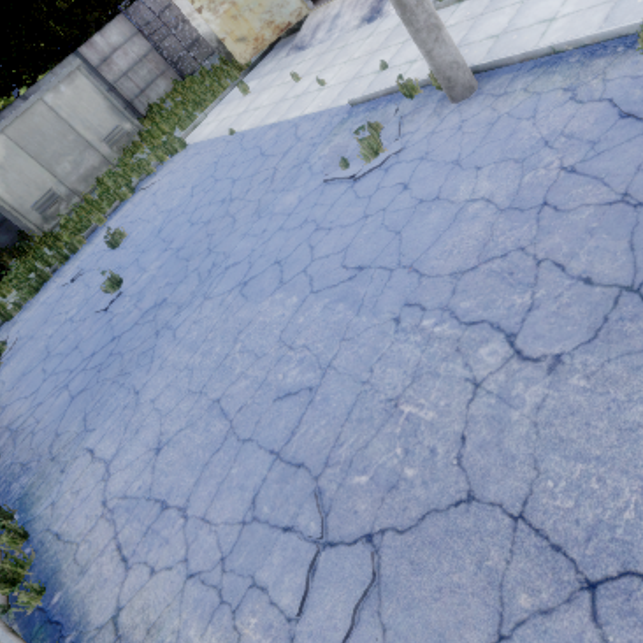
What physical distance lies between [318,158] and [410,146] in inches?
93.7

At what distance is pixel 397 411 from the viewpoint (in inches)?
198

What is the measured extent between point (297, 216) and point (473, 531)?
6.06 meters

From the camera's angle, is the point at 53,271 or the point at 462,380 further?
the point at 53,271

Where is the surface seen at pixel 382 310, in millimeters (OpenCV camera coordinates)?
(676, -146, 6054)

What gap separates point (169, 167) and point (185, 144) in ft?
3.27

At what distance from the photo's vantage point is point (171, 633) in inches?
206

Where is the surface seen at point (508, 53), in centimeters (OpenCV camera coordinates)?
(287, -412, 791)

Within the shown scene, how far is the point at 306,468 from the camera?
5.36m

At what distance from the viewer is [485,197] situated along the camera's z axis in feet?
19.9

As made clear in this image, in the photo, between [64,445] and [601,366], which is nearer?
[601,366]

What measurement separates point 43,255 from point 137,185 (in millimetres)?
3225

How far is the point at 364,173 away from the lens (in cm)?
829

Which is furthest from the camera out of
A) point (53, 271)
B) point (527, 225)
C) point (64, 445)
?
point (53, 271)

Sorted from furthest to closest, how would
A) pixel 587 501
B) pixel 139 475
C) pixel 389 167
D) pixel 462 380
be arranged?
pixel 389 167 > pixel 139 475 > pixel 462 380 > pixel 587 501

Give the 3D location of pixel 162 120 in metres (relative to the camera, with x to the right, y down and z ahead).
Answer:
(-5.78, -7.52, 20.97)

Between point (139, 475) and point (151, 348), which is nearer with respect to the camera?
point (139, 475)

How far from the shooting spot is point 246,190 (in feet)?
36.8

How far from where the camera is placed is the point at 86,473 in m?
7.96

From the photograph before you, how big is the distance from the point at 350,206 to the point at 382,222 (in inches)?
38.9

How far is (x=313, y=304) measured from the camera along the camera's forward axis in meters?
7.01

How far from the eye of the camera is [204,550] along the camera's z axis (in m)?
5.59

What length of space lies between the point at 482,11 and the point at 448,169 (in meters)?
4.86
